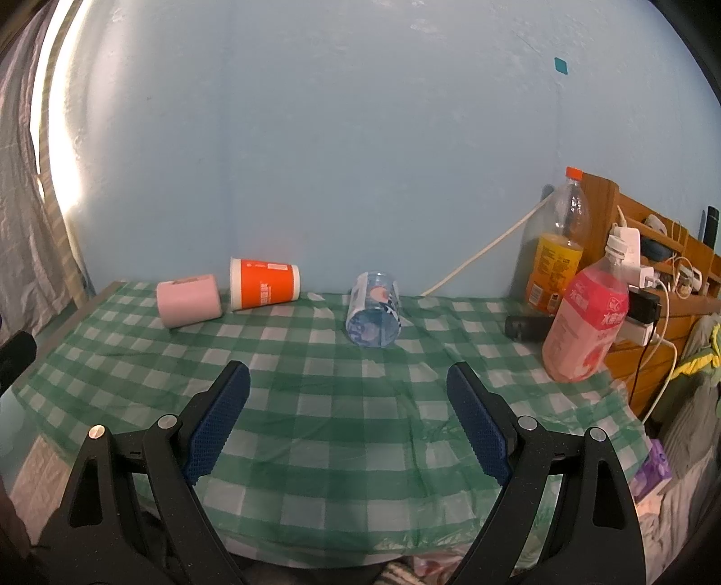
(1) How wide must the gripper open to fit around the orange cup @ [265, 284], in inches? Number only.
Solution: 2.8
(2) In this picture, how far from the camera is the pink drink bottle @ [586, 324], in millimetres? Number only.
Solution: 242
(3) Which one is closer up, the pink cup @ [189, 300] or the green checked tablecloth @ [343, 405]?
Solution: green checked tablecloth
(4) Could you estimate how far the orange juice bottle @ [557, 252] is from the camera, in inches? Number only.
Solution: 13.8
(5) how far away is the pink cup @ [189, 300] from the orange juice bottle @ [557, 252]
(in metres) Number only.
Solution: 0.571
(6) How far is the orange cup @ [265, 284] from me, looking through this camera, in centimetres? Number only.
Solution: 41.4
